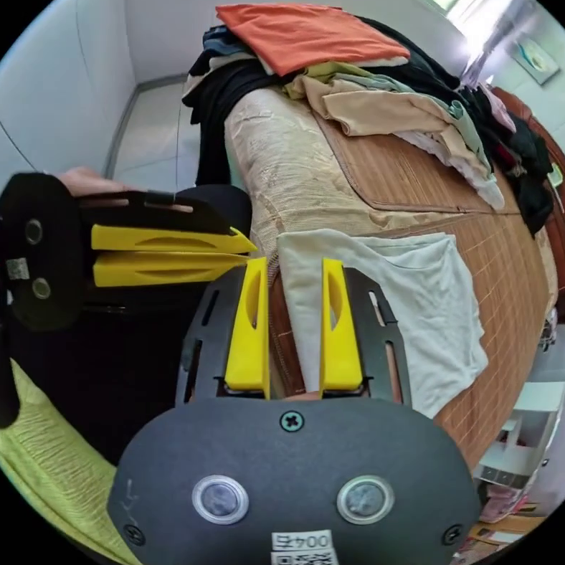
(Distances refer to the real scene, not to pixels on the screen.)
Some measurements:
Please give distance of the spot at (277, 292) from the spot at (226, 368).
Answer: About 0.153 m
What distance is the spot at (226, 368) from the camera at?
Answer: About 0.068 m
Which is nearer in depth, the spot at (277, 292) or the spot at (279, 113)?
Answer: The spot at (277, 292)
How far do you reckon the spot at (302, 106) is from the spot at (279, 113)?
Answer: About 0.102 m
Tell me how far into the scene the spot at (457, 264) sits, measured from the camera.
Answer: About 0.312 m
